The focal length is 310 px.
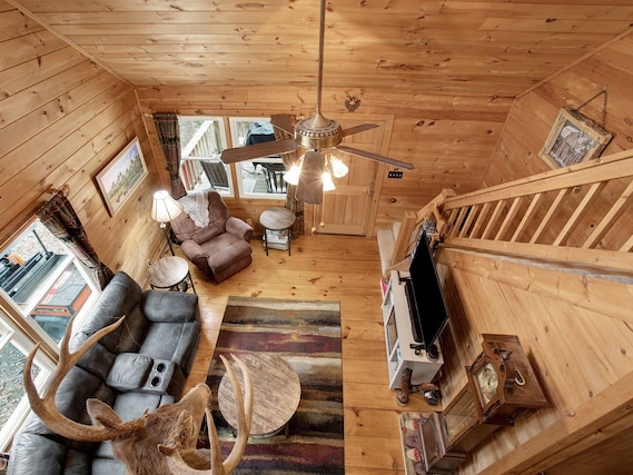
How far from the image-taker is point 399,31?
247cm

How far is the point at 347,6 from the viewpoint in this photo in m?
2.19

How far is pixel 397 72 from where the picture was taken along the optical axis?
3168 mm

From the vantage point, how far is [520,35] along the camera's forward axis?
2489 millimetres

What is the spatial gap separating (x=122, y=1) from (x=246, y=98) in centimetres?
176

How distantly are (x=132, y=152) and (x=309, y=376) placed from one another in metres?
3.35

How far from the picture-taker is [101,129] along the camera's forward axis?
10.3 feet

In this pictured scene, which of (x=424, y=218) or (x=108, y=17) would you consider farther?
(x=424, y=218)

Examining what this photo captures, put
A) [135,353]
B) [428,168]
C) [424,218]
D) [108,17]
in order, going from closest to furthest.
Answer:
[108,17]
[135,353]
[424,218]
[428,168]

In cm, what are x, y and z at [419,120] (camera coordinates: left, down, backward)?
(-126, -143, -387)

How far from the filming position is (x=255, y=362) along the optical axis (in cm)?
283

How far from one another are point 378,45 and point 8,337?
3.73 m

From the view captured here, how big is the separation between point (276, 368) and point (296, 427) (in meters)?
0.60

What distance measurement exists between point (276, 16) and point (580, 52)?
98.0 inches

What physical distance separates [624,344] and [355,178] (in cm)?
338

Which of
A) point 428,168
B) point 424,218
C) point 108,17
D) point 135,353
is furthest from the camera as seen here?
point 428,168

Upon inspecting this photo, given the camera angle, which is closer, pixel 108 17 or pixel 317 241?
pixel 108 17

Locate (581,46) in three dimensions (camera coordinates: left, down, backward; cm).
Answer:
(-209, -152, -258)

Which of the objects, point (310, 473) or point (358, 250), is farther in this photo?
point (358, 250)

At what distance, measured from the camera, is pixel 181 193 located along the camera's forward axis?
437cm

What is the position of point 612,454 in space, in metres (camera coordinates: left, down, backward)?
(-1.37, 1.01, -1.52)

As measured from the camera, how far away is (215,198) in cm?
435

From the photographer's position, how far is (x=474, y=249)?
8.45 ft
